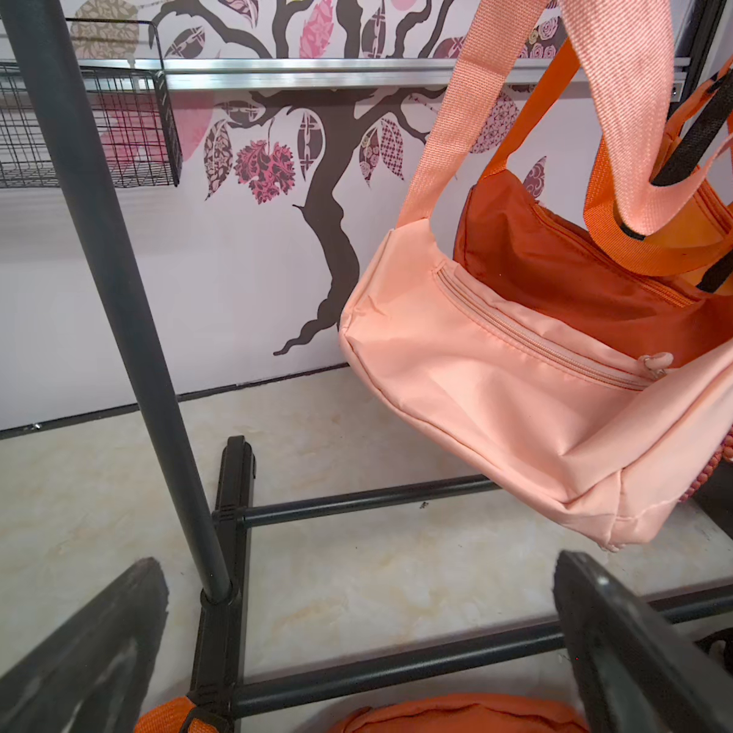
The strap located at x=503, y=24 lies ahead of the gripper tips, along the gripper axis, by 0.23 m.
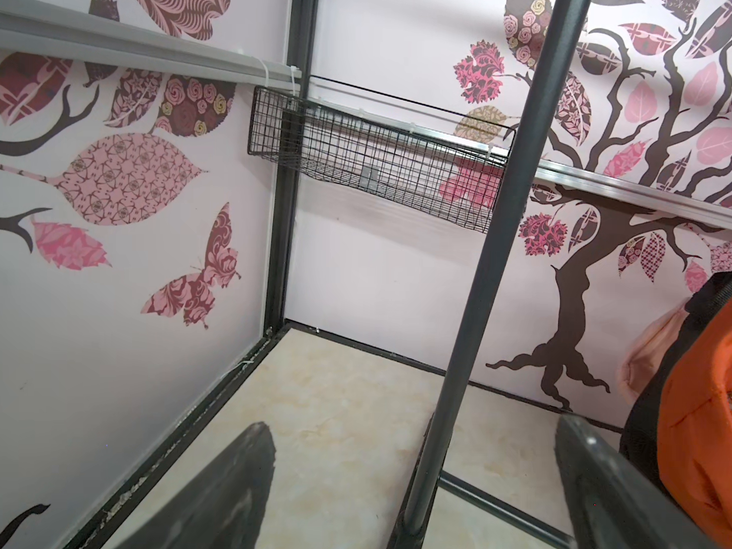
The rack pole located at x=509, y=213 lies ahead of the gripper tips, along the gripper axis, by 0.18 m.
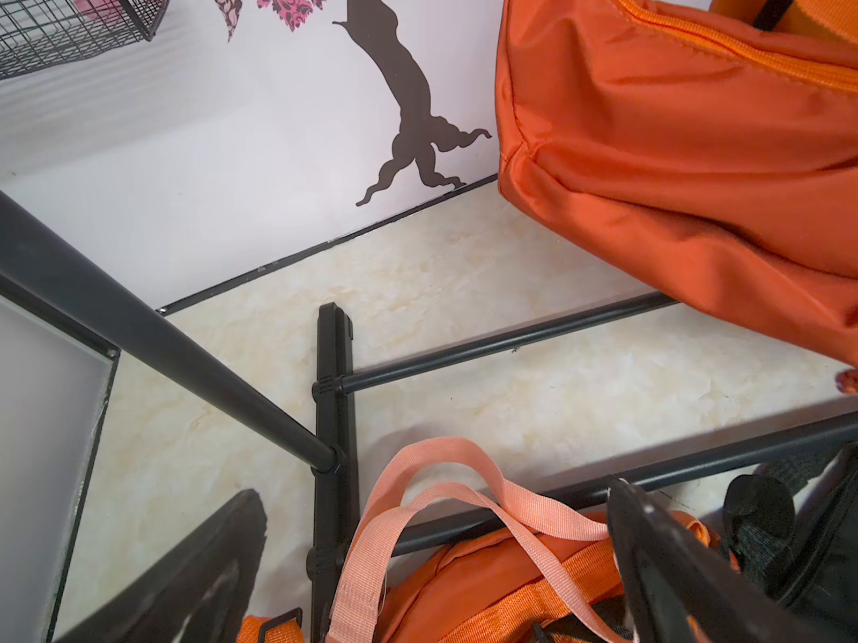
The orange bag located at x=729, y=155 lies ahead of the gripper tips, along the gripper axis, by 0.16 m.
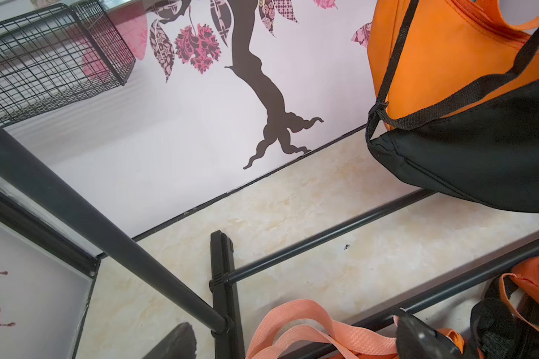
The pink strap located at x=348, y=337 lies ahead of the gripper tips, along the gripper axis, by 0.11 m.
